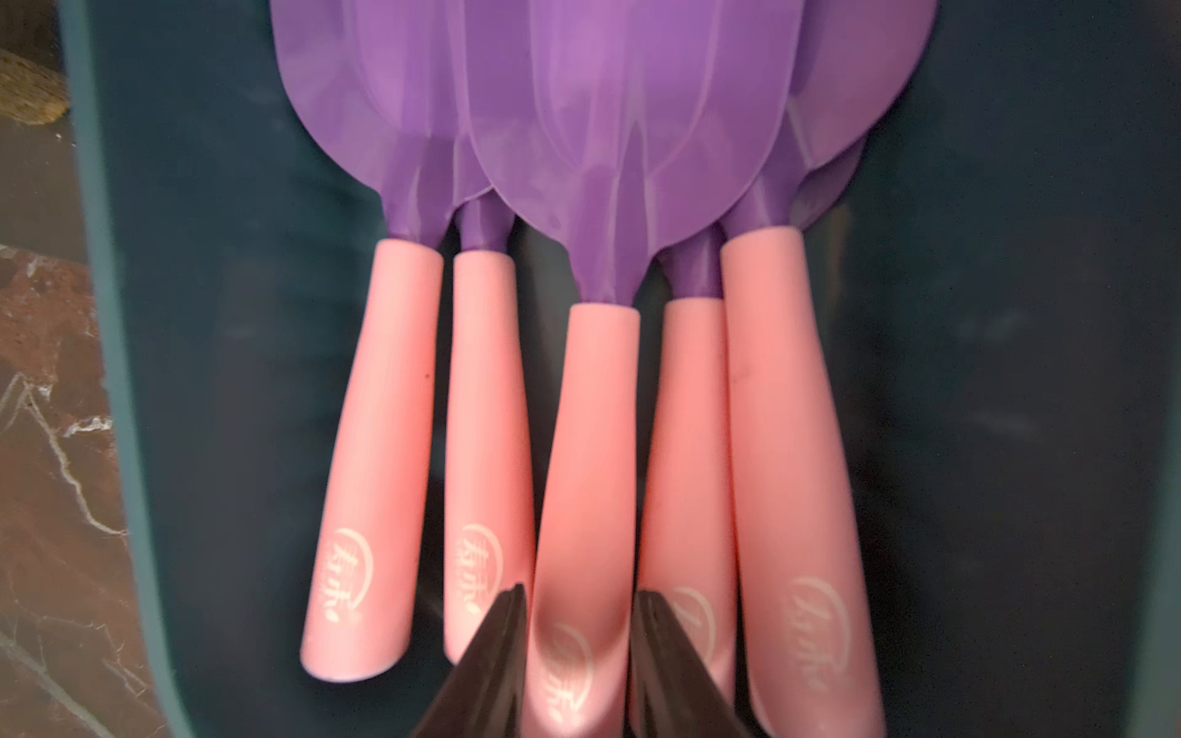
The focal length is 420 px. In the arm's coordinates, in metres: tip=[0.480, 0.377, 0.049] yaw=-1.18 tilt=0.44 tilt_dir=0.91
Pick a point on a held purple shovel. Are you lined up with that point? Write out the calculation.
Held purple shovel: pixel (593, 417)
Where the gripper would land: (579, 607)
Gap right in the picture ≈ 0.003 m
Gap up in the picture ≈ 0.041 m
Picture right, in the arm's axes = (cos(yaw), sin(yaw)) = (cos(-1.18), sin(-1.18)) = (0.381, -0.925)
Picture up, in the arm's axes = (-sin(yaw), cos(yaw)) = (0.925, 0.381)
Move = gap right × picture right + gap up × picture up = 0.003 × (0.381, -0.925) + 0.041 × (0.925, 0.381) = (0.039, 0.013) m
New position = tip + move = (0.480, 0.377) + (0.039, 0.013) = (0.519, 0.390) m
Length of the move = √(0.039² + 0.013²) = 0.041 m
Lined up (within 0.02 m)? 0.041 ≥ 0.02, so no
